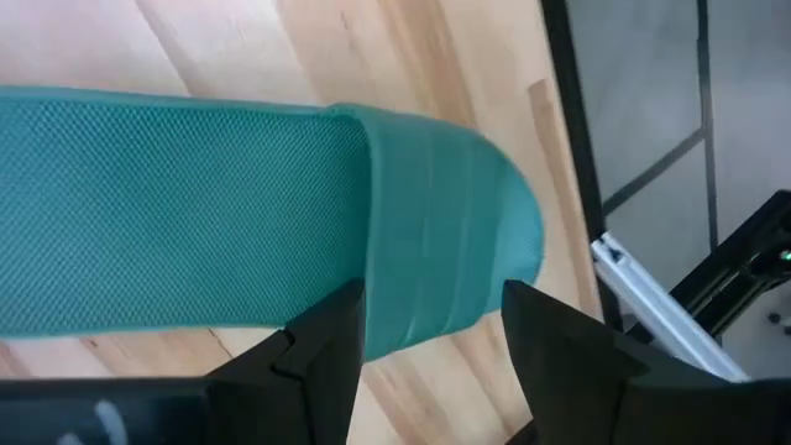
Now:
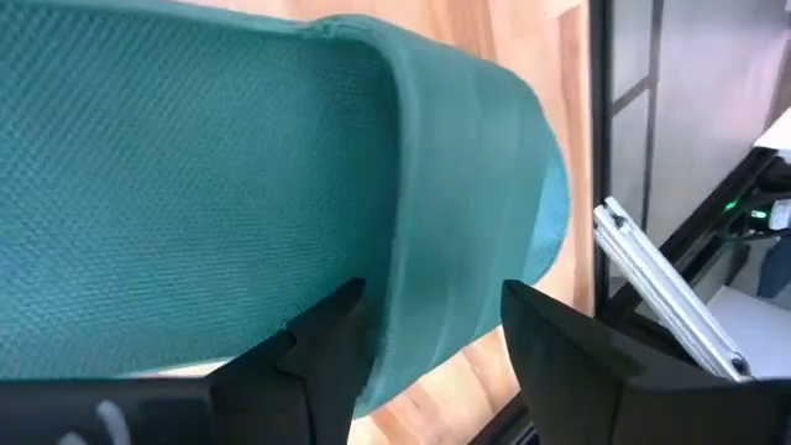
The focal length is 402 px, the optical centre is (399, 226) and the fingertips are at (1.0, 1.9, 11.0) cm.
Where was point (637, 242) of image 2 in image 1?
[634, 274]
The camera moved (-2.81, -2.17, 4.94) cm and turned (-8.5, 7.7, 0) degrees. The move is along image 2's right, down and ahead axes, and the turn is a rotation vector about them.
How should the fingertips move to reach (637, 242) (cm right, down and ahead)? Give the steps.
In image 1: (634, 274)
Lens distortion: small
Corrected for the turn = (634, 274) rotated by (8.5, -7.7, 0) degrees = (565, 213)
Disparity in x = 565 - 637 = -72 px
Pixels from centre = 565 - 399 = 166 px
Depth = (focal length * move right - pixels from centre * move ahead) / disparity = (402 * (-2.81) - 166 * 4.94) / (-72) = (-1129.62 - 820.04) / (-72) = -1949.66 / (-72) = 27.1 cm
Right of the camera ~ 16.2 cm
Down from the camera ~ 1.1 cm
From the fingertips = (right, down, depth) - fingertips = (16.2, 1.1, 27.1) - (1.0, 1.9, 11.0) = (15.2, -0.8, 16.1) cm
Between the fingers? no
